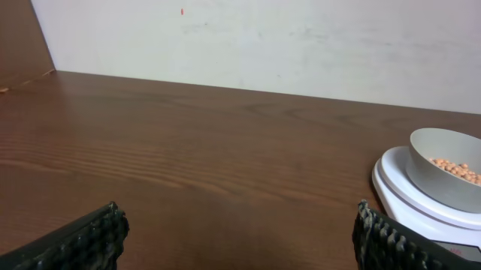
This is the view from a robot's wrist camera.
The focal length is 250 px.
By how much, and which way, is the scale at pixel (448, 225) off to the side of the gripper? A rough figure will do. 229 millimetres to the right
Determine the vertical component, in the gripper camera image, of the scale at pixel (448, 225)'s offset from the gripper's pointing line. A rough figure will do. 135 millimetres down
Please say if the bowl at pixel (437, 142) is on the left or right of the tool. Right
Would the hand remain short of the bowl at pixel (437, 142) following a 100 millimetres forward move along its axis? True or false? True
camera to the scale at pixel (448, 225) distance pls
A rough figure will do. Approx. 268 millimetres
